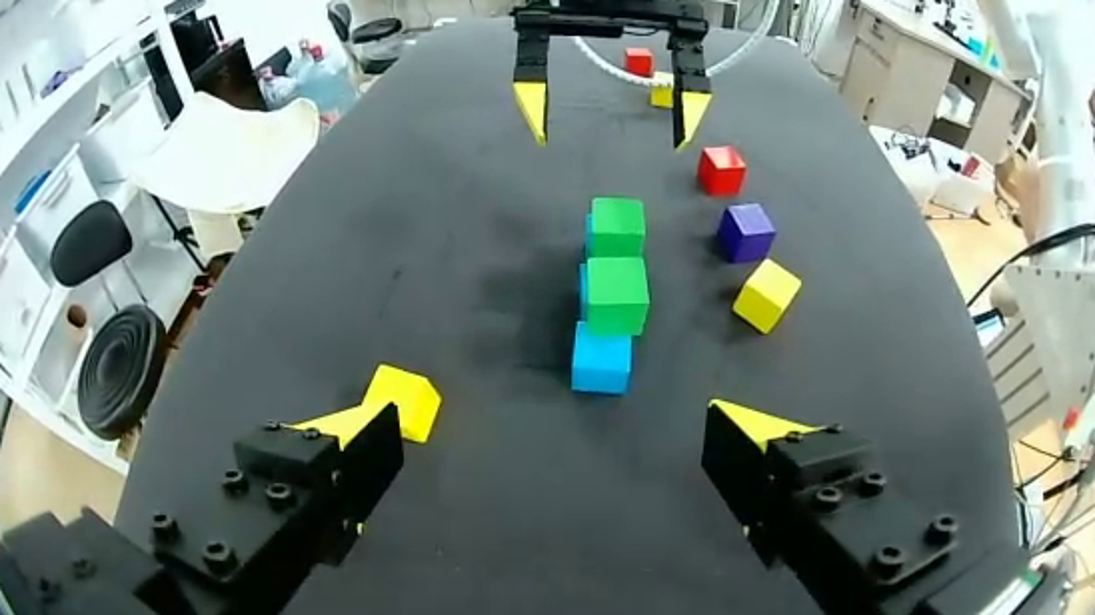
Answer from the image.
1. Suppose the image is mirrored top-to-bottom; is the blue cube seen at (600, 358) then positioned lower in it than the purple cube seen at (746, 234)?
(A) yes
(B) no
B
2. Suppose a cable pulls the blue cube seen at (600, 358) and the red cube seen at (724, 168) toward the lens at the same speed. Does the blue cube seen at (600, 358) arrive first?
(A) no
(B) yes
B
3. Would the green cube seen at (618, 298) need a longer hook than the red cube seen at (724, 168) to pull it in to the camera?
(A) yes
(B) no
B
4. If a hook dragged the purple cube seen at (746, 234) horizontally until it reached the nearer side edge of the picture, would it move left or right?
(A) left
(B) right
B
